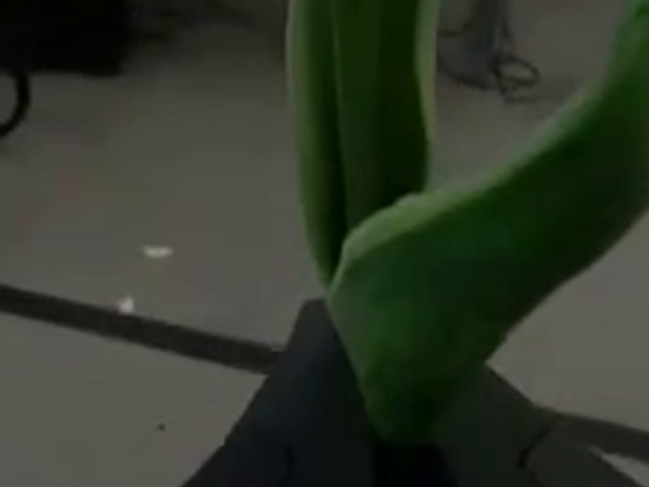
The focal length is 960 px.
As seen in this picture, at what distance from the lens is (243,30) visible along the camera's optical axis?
2801 millimetres

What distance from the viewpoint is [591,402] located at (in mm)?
1723

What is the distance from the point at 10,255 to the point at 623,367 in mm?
1200

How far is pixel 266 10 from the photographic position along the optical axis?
292.5 centimetres

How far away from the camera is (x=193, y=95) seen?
247.6cm

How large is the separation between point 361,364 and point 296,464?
0.018 metres

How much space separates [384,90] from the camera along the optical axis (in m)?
0.093

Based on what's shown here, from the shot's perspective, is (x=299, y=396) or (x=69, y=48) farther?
(x=69, y=48)

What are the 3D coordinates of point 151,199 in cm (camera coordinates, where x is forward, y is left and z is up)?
(210.3, 38.2, 9.9)

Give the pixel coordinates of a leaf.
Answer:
[511, 234]

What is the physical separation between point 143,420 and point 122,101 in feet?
3.507

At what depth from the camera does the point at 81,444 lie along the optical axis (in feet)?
5.098

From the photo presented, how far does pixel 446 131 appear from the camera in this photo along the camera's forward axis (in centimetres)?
243.9

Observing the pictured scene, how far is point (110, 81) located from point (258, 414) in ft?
8.290

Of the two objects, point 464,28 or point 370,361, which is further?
point 464,28

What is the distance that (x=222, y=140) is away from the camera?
231.7cm

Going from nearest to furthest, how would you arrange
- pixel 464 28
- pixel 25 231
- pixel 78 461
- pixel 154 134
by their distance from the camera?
pixel 78 461 < pixel 25 231 < pixel 154 134 < pixel 464 28

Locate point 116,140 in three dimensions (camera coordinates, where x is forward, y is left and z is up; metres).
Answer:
(2.279, 0.501, 0.249)
